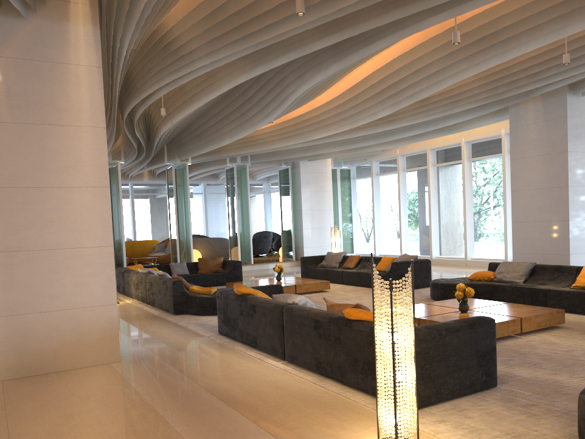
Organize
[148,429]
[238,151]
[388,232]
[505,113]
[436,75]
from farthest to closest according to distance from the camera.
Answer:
[388,232] > [238,151] > [505,113] > [436,75] > [148,429]

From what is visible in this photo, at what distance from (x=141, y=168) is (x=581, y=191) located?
46.7ft

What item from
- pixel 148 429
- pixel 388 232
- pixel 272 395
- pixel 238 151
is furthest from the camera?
pixel 388 232

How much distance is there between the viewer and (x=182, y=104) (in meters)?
10.1

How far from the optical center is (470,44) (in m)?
7.64

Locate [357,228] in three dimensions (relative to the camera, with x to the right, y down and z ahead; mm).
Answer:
(2391, 329, 19870)

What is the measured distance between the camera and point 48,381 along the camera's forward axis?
16.8ft

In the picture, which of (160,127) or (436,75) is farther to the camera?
(160,127)

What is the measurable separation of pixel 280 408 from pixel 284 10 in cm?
406

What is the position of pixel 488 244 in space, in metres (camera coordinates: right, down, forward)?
(5.36, 0.67, 14.59)

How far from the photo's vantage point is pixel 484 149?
14.7 meters

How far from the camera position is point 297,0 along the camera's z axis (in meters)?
5.54

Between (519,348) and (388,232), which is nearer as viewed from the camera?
(519,348)

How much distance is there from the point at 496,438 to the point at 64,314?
429 centimetres

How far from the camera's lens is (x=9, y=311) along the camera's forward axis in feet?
17.4

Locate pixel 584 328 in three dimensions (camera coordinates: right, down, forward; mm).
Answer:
(3468, 1285, 6245)

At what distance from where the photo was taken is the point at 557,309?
250 inches

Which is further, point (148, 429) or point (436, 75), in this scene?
point (436, 75)

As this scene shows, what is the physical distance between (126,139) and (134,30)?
28.2ft

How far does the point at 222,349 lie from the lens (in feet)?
20.1

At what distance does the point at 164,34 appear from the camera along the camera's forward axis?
7.30 meters

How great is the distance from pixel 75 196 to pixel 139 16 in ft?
6.80

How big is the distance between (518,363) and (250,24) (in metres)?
4.59
